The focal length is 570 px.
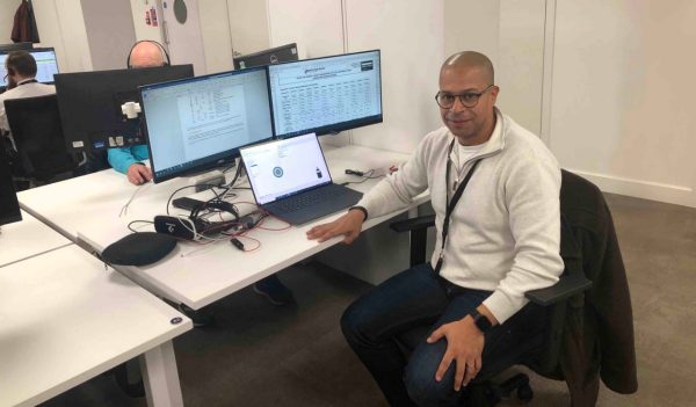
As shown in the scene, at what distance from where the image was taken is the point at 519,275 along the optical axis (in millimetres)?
1495

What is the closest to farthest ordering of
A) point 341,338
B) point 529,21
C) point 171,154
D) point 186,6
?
1. point 171,154
2. point 341,338
3. point 529,21
4. point 186,6

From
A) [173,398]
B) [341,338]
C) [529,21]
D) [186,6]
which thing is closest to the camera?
[173,398]

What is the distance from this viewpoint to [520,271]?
1.50m

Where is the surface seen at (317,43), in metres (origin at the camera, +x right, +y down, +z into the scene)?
(-0.16, -0.81, 2.89)

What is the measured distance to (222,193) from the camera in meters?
2.23

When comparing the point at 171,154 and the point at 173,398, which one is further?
the point at 171,154

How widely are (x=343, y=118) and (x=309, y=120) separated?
169mm

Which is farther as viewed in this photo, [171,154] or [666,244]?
[666,244]

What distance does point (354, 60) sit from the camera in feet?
7.95

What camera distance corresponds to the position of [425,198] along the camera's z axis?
7.05 ft

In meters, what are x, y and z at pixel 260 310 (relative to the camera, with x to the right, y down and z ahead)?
(-0.43, 0.52, 2.78)

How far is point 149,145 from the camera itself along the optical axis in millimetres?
1905

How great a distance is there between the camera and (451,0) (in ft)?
7.35

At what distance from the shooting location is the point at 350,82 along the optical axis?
245 cm

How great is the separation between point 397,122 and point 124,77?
47.2 inches

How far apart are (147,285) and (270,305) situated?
1240 millimetres

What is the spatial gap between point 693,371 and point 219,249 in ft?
5.88

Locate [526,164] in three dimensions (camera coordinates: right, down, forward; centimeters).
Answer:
(48, -11, 155)

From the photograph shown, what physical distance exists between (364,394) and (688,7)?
115 inches

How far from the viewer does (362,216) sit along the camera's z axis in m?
1.92

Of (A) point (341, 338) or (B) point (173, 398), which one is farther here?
(A) point (341, 338)

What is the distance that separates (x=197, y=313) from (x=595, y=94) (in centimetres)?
290
